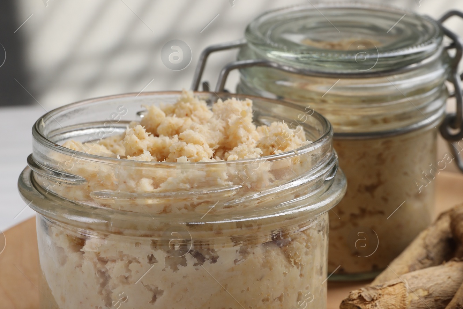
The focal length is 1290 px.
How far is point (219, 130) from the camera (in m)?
0.37
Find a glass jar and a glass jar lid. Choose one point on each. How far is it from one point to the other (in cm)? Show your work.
Glass jar: pixel (180, 260), depth ≈ 34.7 cm
Glass jar lid: pixel (345, 38), depth ≈ 45.9 cm
Difference in the image plane ≈ 8.6 cm
Depth difference = 45.9 - 34.7 = 11.2 cm
Straight-line distance = √(difference in the image plane² + depth difference²) = √(8.6² + 11.2²) = 14.1 cm
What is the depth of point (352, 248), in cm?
44.0
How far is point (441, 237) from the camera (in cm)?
43.9
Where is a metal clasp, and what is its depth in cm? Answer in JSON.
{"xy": [462, 114], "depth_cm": 47.3}
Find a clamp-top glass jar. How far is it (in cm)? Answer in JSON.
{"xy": [367, 111], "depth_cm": 43.2}
